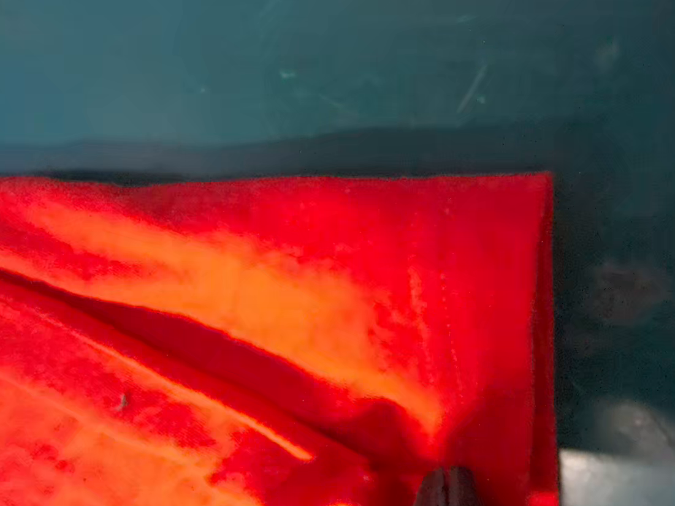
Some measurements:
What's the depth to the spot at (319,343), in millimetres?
102
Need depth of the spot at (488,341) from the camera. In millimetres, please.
78
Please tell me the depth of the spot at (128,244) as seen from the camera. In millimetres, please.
126
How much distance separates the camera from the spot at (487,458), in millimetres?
82
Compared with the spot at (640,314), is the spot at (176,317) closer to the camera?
no
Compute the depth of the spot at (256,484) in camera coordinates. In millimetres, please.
118
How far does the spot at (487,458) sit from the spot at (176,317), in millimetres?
91
